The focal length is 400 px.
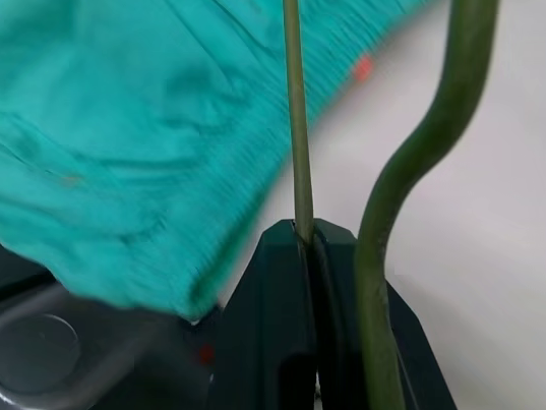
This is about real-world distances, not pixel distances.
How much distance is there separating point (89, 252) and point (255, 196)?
0.215ft

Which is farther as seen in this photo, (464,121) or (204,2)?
(204,2)

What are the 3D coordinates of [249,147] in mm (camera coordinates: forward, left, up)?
(145, 8, 21)

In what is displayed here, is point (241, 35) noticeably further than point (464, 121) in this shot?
Yes

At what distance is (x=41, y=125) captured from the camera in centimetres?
15.5

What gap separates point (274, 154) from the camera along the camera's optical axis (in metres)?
0.146

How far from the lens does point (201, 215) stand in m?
0.140

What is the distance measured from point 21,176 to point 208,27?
9.2cm

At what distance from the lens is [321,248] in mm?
77

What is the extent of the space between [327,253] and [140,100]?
10.8 centimetres

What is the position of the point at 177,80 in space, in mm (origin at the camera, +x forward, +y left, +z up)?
(146, 35, 46)

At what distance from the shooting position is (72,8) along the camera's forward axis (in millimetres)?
149

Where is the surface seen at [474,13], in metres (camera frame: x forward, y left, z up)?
(0.041, -0.021, 0.020)

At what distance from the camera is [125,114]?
0.150 m

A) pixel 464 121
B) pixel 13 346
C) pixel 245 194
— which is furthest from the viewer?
pixel 13 346

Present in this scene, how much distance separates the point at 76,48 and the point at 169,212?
0.076 metres

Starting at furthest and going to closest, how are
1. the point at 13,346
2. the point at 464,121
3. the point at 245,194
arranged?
the point at 13,346 → the point at 245,194 → the point at 464,121

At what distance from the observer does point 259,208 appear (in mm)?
145

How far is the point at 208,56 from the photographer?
14.6 cm

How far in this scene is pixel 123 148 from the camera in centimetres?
14.6

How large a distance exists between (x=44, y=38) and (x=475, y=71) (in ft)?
0.544
